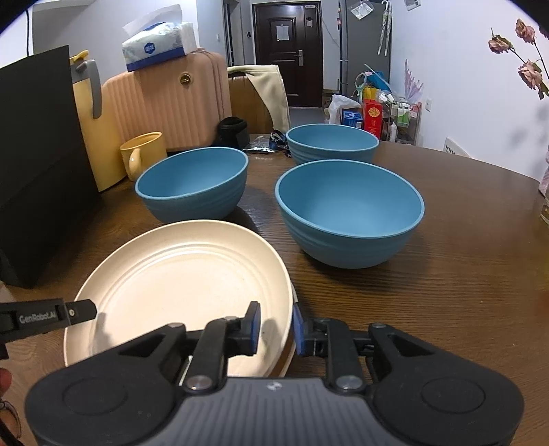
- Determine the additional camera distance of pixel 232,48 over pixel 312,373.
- approx. 287 cm
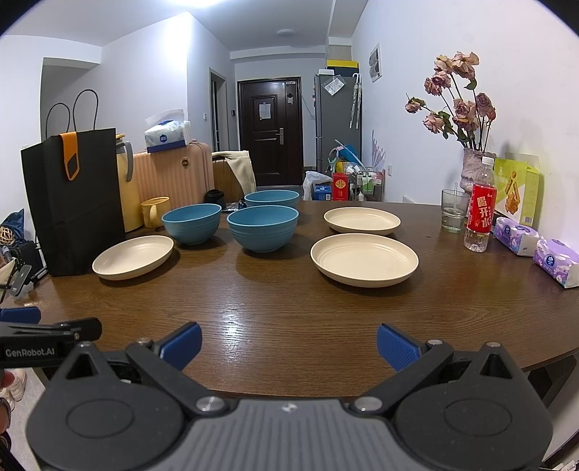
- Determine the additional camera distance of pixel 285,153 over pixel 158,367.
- approx. 484 cm
